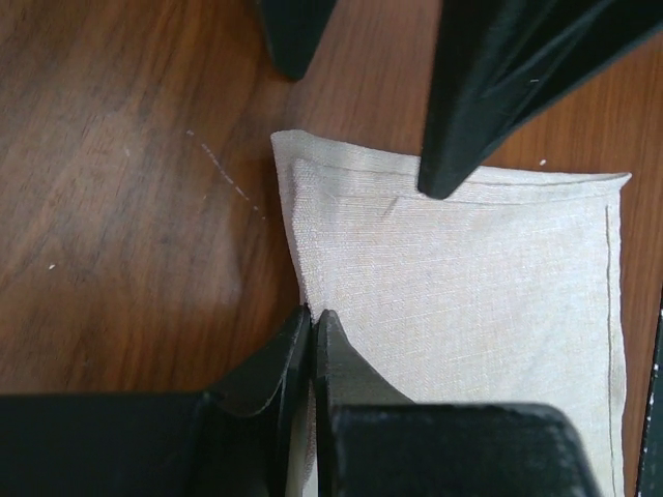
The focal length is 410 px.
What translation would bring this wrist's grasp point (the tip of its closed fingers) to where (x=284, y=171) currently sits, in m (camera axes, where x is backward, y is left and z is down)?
(-0.007, 0.013, -0.055)

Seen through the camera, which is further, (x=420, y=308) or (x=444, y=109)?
(x=420, y=308)

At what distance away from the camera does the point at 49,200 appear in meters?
0.131

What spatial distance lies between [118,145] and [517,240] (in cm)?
20.1

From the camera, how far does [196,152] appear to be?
6.04 inches

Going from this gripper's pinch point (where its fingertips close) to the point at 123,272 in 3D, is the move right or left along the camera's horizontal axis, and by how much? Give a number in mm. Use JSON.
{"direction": "left", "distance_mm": 67}

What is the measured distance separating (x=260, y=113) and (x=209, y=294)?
76 millimetres

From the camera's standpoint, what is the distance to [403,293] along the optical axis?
19.2 cm

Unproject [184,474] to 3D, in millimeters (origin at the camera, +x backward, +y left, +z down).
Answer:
(-30, 12, 17)

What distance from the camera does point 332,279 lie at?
0.173 meters

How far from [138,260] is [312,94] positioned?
99mm

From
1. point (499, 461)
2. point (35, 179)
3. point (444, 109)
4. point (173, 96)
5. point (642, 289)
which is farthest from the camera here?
point (642, 289)

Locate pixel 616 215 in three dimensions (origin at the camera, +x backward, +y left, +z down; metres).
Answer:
(-0.271, -0.189, -0.024)

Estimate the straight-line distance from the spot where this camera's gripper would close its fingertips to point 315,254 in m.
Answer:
0.027

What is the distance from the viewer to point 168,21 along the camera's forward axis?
0.150 metres

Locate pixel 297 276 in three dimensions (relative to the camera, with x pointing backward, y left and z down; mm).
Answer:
(-157, 16, 10)

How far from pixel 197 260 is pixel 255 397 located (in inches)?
3.62

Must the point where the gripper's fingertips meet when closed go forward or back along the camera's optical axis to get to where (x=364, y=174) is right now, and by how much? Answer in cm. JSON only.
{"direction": "forward", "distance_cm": 3.2}

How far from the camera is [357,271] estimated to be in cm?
18.0

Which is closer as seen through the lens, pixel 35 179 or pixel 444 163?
pixel 444 163

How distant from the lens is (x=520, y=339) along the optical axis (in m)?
0.228

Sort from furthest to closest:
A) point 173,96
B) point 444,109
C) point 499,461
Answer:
point 173,96 → point 444,109 → point 499,461

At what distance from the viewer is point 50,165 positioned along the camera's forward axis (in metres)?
0.132

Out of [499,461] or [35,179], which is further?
[35,179]

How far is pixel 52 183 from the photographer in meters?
0.132

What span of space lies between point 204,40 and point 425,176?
0.348 feet

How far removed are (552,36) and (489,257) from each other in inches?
5.72
